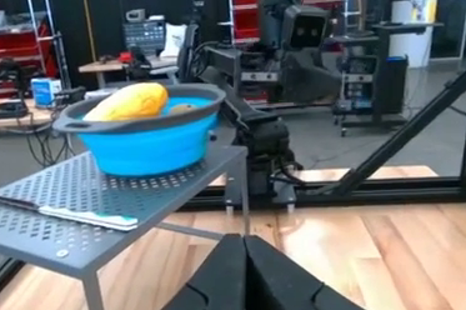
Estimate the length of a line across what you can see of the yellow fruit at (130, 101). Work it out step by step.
Real size ~ 8.9 cm
Edges: (95, 106), (168, 97)
Size in the image = sqrt((168 - 95)**2 + (106 - 97)**2) = 74 px
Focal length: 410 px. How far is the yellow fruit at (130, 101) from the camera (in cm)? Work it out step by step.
Depth = focal length * real size / size in the image = 410 * 8.9 / 74 = 49.3 cm
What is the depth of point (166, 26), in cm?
371.8
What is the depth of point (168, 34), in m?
3.69
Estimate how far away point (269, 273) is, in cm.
8.1
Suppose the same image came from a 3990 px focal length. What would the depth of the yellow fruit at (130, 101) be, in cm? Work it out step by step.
Depth = focal length * real size / size in the image = 3990 * 8.9 / 74 = 479.9 cm
